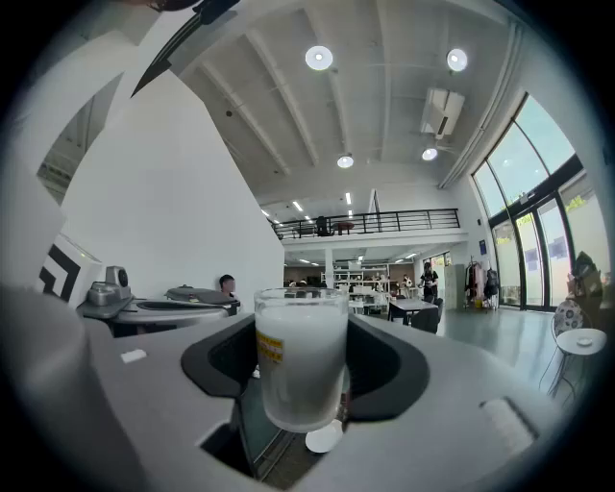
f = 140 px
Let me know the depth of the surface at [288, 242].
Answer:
It's 5.17 m away.
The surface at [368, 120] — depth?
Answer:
Roughly 3.33 m from the viewpoint.
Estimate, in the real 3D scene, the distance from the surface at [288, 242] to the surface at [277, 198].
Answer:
Around 2.13 m, point to point.
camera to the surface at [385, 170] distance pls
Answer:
Close to 4.78 m.
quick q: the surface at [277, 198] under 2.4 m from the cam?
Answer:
no
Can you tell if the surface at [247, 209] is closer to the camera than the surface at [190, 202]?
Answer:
no
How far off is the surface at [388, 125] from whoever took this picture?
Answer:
Somewhere near 3.26 m.
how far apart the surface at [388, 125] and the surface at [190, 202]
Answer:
Estimated: 5.27 m.
